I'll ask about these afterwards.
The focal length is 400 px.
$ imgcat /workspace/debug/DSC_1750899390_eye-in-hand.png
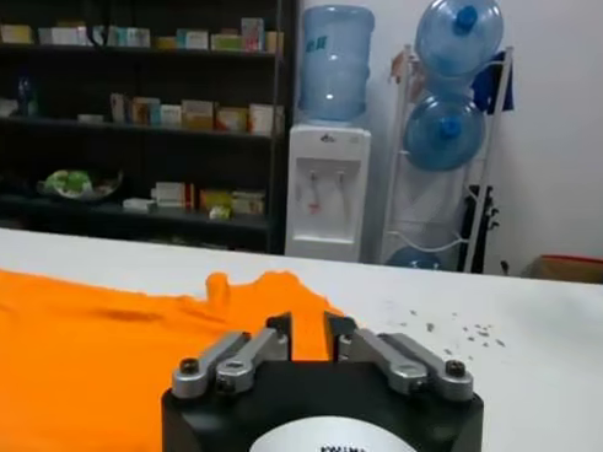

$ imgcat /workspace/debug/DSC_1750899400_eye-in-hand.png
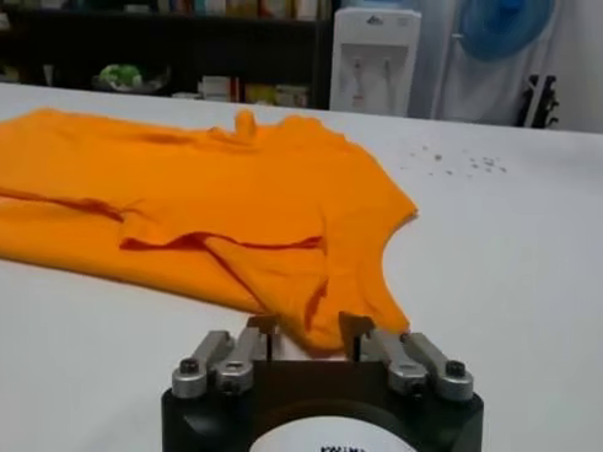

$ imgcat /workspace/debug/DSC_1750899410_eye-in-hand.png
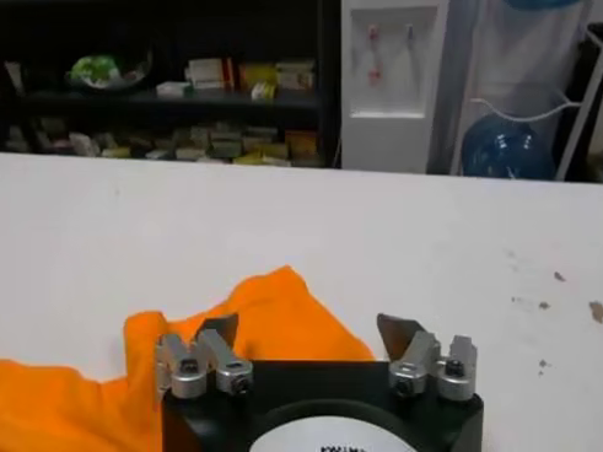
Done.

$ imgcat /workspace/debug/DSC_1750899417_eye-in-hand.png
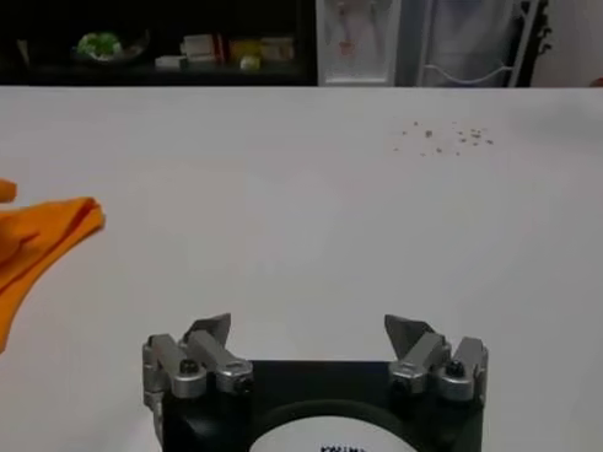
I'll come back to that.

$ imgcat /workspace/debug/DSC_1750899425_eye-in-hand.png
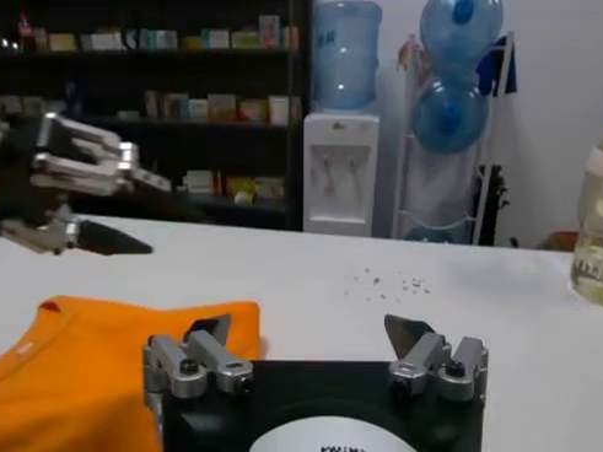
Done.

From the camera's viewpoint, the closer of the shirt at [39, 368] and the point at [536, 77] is the shirt at [39, 368].
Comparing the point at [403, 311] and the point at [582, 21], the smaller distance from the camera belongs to the point at [403, 311].
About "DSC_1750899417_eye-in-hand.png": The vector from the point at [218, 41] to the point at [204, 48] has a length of 7 centimetres.
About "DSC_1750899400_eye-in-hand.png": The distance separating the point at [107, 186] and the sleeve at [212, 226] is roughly 14 centimetres.
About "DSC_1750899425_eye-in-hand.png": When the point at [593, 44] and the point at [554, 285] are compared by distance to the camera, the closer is the point at [554, 285].
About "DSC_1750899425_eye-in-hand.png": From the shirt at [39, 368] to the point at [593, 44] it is 209 centimetres.
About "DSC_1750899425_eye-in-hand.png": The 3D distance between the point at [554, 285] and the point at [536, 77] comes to 150 centimetres.
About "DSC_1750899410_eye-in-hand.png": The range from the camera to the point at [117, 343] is 25 centimetres.
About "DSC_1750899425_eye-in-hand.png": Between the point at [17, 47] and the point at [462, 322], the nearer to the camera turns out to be the point at [462, 322].
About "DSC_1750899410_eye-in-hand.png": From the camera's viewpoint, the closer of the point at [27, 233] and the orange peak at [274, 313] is the orange peak at [274, 313].
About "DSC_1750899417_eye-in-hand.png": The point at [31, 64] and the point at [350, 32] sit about 159 centimetres from each other.
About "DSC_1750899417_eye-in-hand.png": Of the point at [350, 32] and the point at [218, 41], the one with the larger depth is the point at [218, 41].
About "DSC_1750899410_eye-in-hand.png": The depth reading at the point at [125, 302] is 28 centimetres.
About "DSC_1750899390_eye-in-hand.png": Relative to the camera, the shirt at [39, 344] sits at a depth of 37 centimetres.
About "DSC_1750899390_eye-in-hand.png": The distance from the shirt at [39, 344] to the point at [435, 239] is 177 centimetres.
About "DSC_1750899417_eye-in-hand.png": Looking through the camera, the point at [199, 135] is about 54 centimetres away.
